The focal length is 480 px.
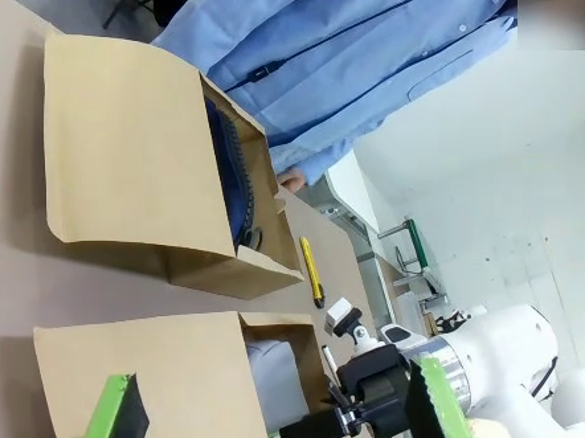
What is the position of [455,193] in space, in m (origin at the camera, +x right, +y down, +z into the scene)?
(1.240, -0.199, 3.503)

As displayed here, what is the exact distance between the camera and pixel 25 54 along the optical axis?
39.4cm

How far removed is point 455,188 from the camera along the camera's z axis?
11.535ft

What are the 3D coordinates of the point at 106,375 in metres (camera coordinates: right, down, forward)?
(-0.124, 0.104, 0.294)

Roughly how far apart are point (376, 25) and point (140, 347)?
24.33 inches

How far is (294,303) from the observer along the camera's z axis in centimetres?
76.9

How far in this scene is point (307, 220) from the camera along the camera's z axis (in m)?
0.999

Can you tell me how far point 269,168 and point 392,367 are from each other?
1.090 feet

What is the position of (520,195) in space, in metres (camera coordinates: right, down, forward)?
(1.712, -0.194, 3.327)

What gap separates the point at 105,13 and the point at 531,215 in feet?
10.065

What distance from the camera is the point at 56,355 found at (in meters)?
0.271

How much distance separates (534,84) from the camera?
2.751 meters

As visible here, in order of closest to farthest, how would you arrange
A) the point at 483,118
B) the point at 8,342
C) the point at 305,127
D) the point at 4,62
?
the point at 8,342
the point at 4,62
the point at 305,127
the point at 483,118

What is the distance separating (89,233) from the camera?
0.345 meters

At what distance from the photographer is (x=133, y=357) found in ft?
1.038

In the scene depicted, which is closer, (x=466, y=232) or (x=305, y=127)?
(x=305, y=127)

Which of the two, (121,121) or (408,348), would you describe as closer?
(121,121)

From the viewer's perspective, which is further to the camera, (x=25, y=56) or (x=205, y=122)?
(x=205, y=122)

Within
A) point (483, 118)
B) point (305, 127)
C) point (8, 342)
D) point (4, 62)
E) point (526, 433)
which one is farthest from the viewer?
point (483, 118)

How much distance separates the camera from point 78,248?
386 mm

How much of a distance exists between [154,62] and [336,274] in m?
0.690

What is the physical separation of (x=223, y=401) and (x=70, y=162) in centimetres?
23.1

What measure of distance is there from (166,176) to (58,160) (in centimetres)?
10.1
